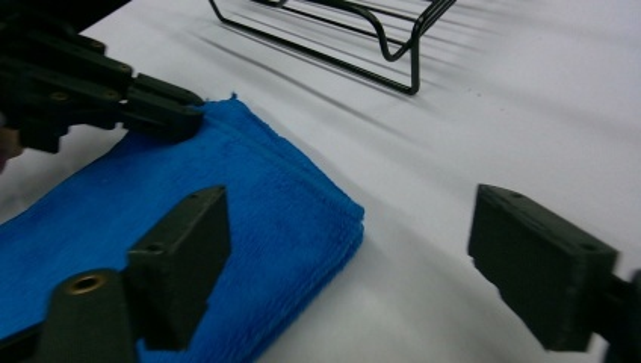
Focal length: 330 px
Prompt: Please tell me the depth of the spot at (x=294, y=289) as seen from the camera.
Response: 12.6 cm

Prompt: Is the spot at (x=103, y=236) less than 7 cm away from where the picture was taken? Write 1 for yes and 0 for no.
Response: 0

Prompt: For the log: distance between the spot at (x=294, y=289) and the spot at (x=103, y=236)?
Response: 11.3 cm

Prompt: which of the spot at (x=319, y=68) and the spot at (x=247, y=168) does the camera see from farther away
Response: The spot at (x=319, y=68)

Prompt: How far back from the lens is the spot at (x=337, y=121)?
Response: 18.9 cm

